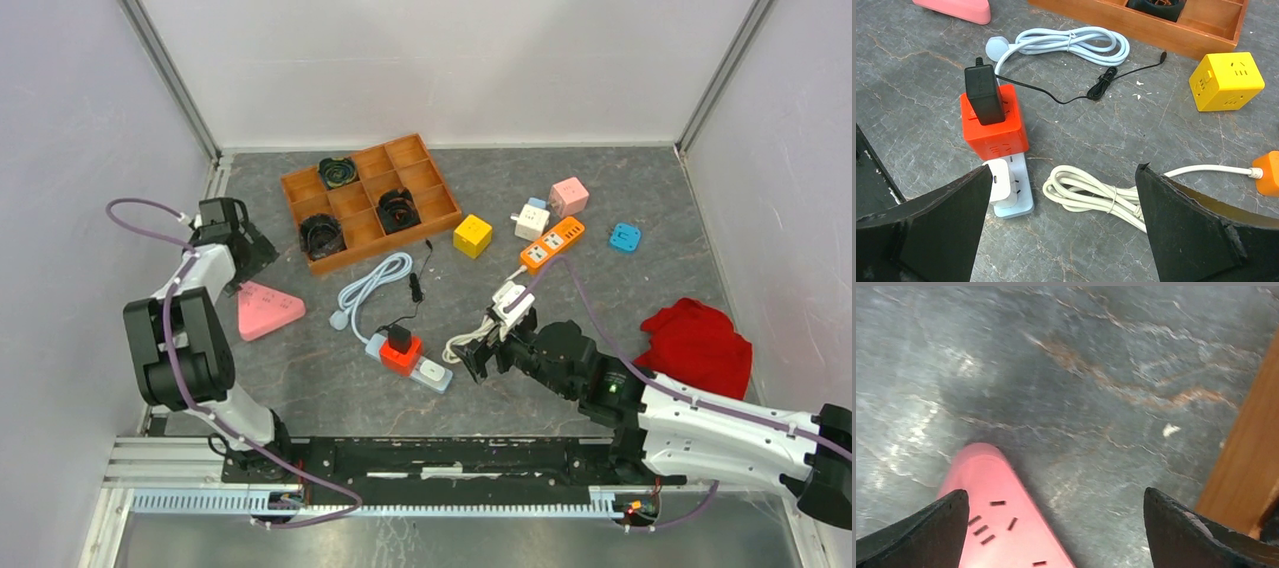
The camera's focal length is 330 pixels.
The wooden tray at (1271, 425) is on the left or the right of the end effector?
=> Right.
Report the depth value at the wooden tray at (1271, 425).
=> 17.6 centimeters.
